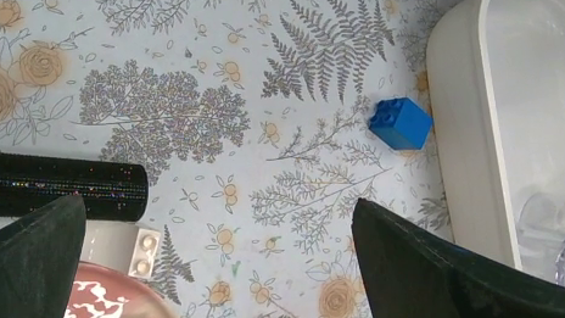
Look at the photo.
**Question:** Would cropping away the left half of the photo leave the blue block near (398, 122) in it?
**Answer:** Yes.

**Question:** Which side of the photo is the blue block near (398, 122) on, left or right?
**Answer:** Right.

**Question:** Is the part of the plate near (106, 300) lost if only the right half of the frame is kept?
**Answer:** Yes.

